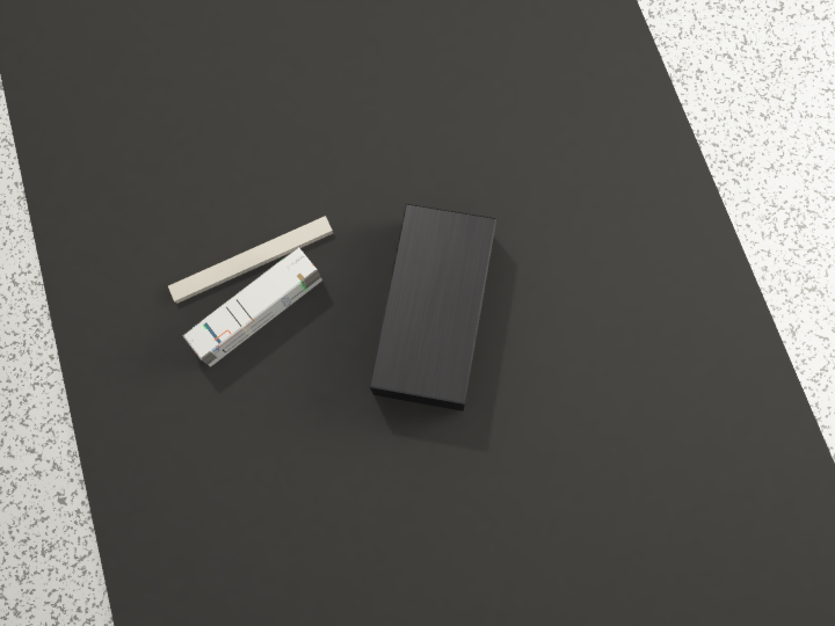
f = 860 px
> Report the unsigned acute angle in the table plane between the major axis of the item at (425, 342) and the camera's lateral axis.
About 80°
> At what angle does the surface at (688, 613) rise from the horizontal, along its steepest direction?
About 0°
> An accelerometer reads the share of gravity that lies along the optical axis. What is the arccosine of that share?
About 14°
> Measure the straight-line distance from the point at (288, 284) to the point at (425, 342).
About 3 inches
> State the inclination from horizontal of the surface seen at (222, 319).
About 0°
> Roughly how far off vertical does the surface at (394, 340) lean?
About 90°
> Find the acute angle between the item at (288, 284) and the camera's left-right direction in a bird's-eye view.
About 39°
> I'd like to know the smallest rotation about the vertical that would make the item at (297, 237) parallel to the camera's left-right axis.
About 25°
